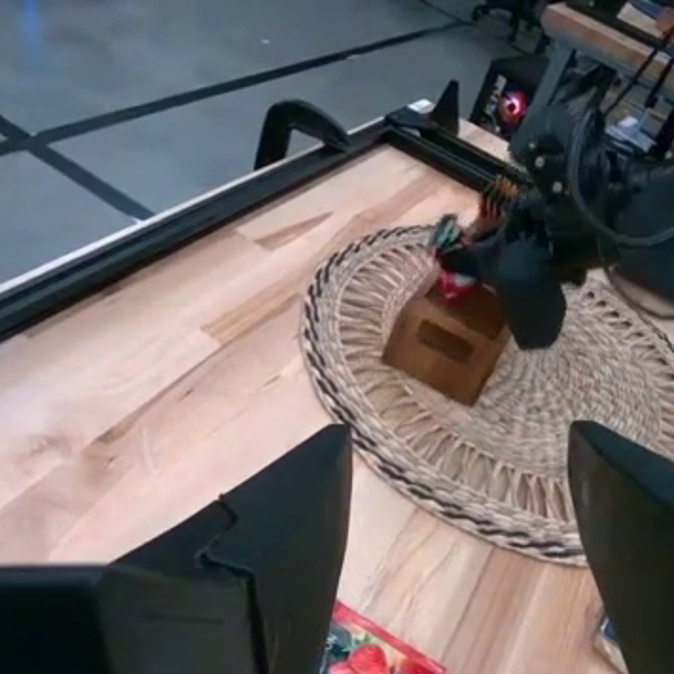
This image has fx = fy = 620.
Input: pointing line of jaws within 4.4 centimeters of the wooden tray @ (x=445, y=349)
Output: no
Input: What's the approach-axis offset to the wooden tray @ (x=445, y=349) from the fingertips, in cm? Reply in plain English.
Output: The along-axis distance from the fingertips to the wooden tray @ (x=445, y=349) works out to 31.9 centimeters.
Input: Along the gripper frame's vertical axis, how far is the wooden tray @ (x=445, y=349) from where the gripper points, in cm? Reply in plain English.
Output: The gripper's vertical error to the wooden tray @ (x=445, y=349), expressed in its own frame, is 9.8 centimeters down.
